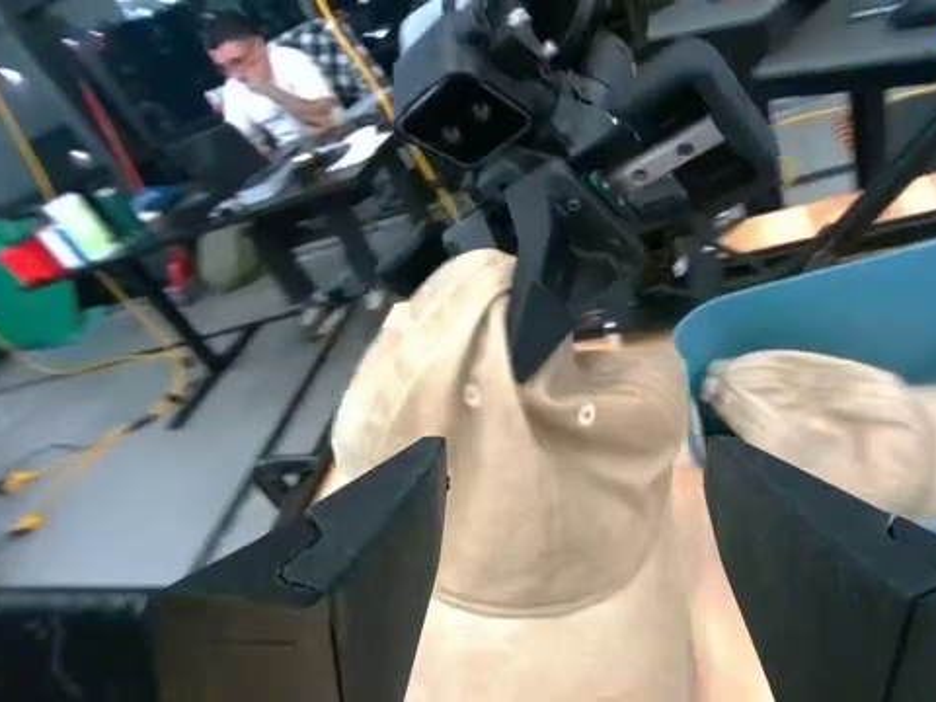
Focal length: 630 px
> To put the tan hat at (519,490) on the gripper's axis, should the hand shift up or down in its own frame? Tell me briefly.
The gripper should go down.
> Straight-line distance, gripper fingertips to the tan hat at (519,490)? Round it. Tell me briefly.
Close to 11 cm.
